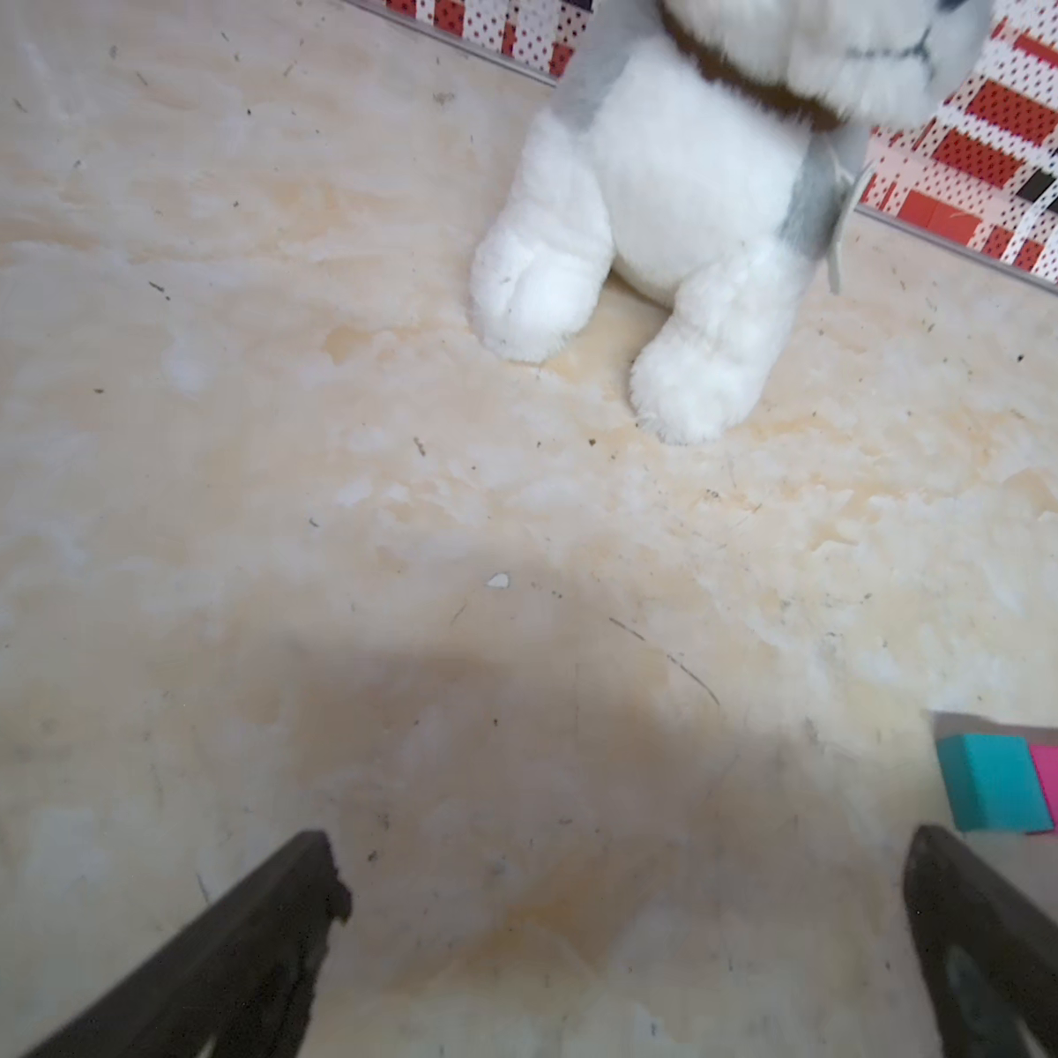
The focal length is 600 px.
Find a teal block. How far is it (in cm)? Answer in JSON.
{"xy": [992, 784], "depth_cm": 21.0}
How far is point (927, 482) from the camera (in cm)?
30.0
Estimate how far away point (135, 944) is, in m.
0.14
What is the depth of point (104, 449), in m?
0.19
